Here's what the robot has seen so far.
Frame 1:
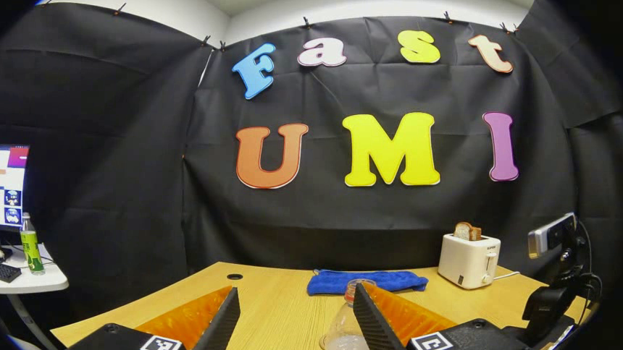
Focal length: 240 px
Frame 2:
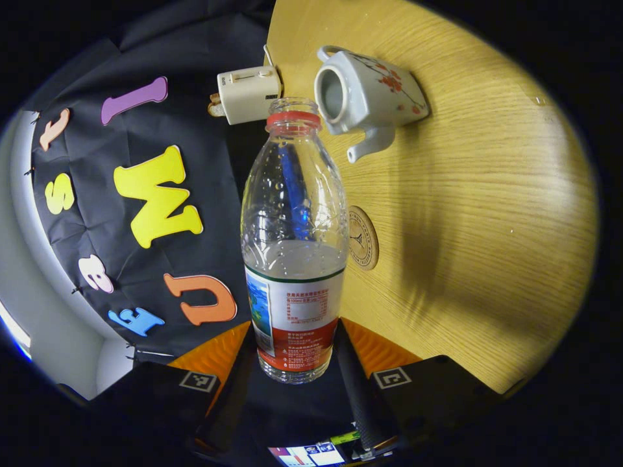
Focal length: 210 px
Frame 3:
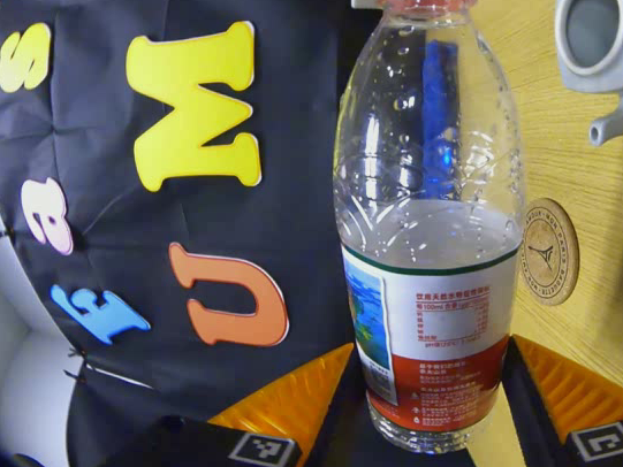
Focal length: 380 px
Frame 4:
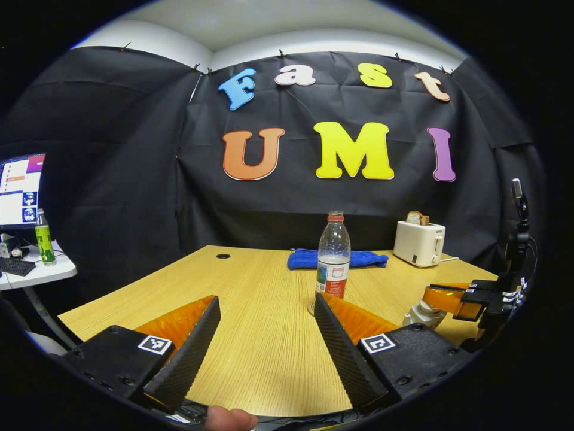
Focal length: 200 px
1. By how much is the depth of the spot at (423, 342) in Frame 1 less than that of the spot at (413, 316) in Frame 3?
3.7 cm
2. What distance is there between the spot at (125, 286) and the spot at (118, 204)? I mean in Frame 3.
24.9 cm
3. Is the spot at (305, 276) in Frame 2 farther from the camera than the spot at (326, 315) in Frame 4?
no
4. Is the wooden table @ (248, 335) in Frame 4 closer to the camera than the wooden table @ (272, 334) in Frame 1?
yes
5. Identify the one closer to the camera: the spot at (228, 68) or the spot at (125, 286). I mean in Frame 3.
the spot at (228, 68)
